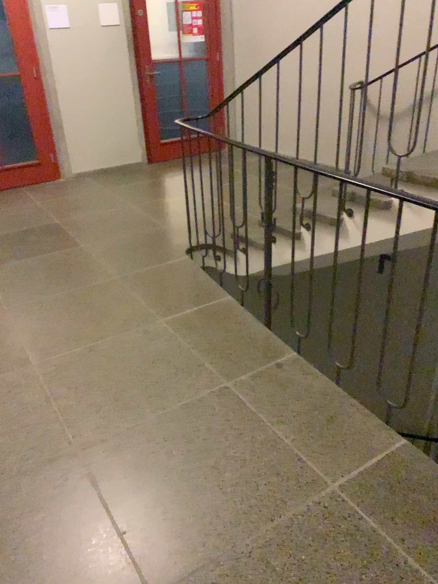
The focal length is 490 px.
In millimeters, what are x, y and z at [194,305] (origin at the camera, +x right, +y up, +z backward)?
(-141, -117, -2842)

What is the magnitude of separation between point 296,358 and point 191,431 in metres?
0.65

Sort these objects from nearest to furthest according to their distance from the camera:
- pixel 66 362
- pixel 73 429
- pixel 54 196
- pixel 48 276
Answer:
pixel 73 429
pixel 66 362
pixel 48 276
pixel 54 196

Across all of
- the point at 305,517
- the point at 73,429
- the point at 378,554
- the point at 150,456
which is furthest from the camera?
the point at 73,429

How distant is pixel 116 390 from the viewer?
2191 millimetres

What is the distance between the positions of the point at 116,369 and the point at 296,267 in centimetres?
103

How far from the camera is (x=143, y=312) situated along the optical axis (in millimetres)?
2803

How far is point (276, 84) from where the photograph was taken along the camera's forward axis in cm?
275

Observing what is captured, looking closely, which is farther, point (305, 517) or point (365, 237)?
point (365, 237)

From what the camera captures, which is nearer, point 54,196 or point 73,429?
point 73,429

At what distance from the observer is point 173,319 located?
8.93 feet

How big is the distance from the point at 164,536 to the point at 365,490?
685mm

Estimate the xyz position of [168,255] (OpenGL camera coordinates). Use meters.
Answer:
(-0.35, 0.22, -3.49)

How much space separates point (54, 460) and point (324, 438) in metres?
1.02

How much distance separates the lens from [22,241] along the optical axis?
388 centimetres

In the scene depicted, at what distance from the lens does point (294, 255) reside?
2.65 meters

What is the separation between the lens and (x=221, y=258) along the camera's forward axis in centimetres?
338

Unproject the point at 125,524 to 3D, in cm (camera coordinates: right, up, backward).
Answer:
(-30, -77, -158)

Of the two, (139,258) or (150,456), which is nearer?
(150,456)

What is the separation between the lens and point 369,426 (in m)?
1.91

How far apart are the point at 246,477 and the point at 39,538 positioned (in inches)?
27.7

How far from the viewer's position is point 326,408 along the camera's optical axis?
2.02 m

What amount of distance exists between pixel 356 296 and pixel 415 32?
3.02m
